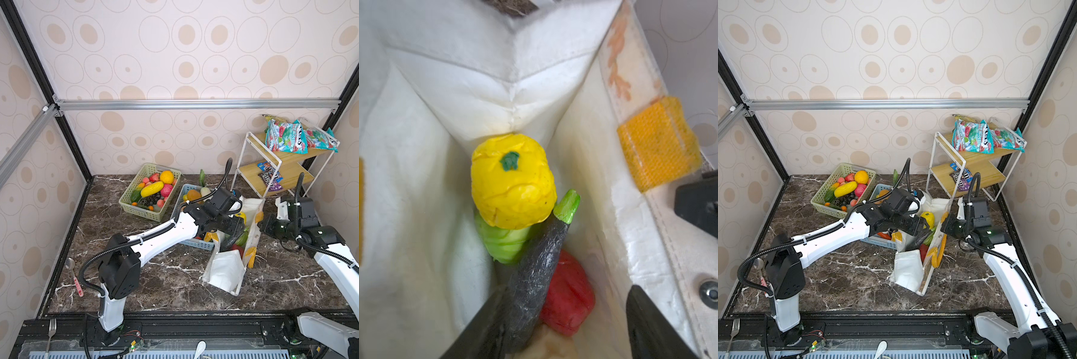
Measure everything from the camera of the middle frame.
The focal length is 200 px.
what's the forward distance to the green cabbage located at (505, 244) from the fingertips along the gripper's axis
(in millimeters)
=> 76 mm
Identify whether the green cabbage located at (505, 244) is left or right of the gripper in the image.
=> left
